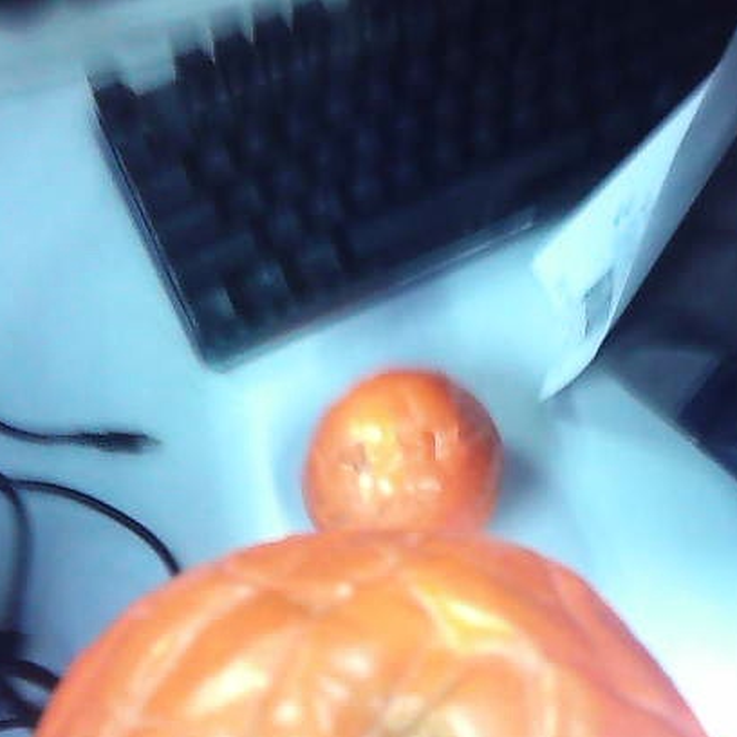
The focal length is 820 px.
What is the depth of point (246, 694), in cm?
6.9
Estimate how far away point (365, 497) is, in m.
0.28
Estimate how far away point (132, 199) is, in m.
0.37
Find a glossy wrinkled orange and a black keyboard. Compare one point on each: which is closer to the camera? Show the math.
Glossy wrinkled orange: at (407, 448), depth ≈ 28.5 cm
Black keyboard: at (320, 158), depth ≈ 35.9 cm
Depths: 28.5 < 35.9
Closer to the camera: glossy wrinkled orange
